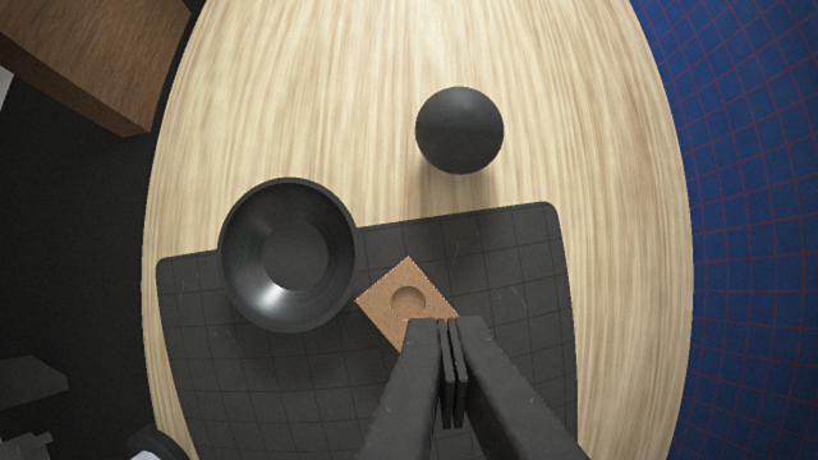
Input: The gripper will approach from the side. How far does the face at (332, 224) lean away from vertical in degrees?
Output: 46
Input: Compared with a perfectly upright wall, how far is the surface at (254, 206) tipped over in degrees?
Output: 40
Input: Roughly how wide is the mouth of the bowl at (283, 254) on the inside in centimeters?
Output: 10.3
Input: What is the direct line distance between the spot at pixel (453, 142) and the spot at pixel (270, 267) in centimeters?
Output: 16.6
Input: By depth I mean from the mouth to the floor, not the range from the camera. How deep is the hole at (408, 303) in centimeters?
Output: 0.4
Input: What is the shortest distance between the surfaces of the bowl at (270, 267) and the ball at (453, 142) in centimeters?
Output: 6.7
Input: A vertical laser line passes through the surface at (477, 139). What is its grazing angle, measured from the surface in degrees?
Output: 54
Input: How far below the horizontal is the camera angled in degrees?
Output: 83
